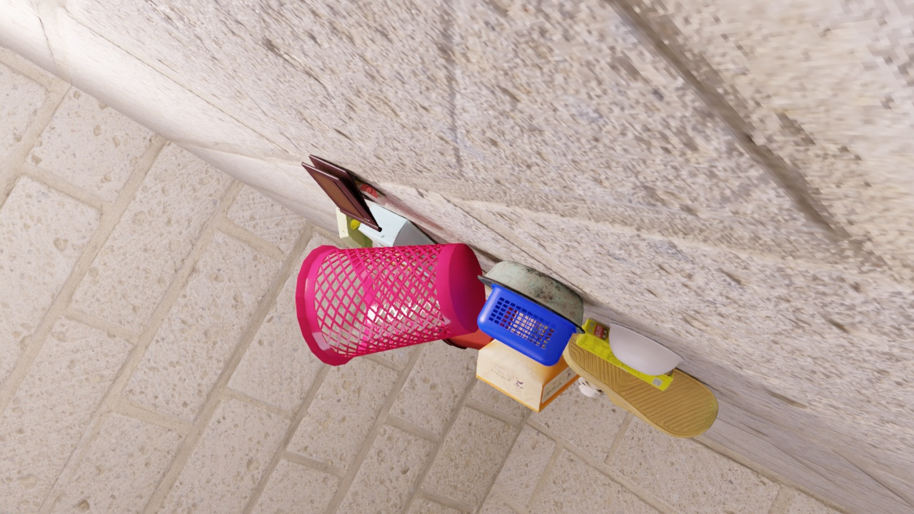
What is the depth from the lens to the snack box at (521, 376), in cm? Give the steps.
Opposite edges: (483, 347), (562, 392)
Actual size parallel to the image plane ≈ 17.0 cm
Size in pixels = √((562 − 483)² + (392 − 347)²) = 91 px
Focal length ≈ 660 px
Depth = focal length × actual size / size in pixels = 660 × 17.0 / 91 = 123.3 cm
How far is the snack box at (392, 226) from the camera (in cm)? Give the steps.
Opposite edges: (371, 212), (435, 244)
Actual size parallel to the image plane ≈ 11.8 cm
Size in pixels = √((435 − 371)² + (244 − 212)²) = 72 px
Depth = focal length × actual size / size in pixels = 660 × 11.8 / 72 = 108.2 cm
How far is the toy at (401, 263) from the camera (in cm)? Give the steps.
Opposite edges: (389, 261), (417, 266)
Actual size parallel to the image plane ≈ 5.7 cm
Size in pixels = √((417 − 389)² + (266 − 261)²) = 28 px
Depth = focal length × actual size / size in pixels = 660 × 5.7 / 28 = 134.4 cm
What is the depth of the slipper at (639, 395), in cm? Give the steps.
Opposite edges: (569, 341), (712, 424)
Actual size parallel to the image plane ≈ 26.5 cm
Size in pixels = √((712 − 569)² + (424 − 341)²) = 165 px
Depth = focal length × actual size / size in pixels = 660 × 26.5 / 165 = 106.0 cm
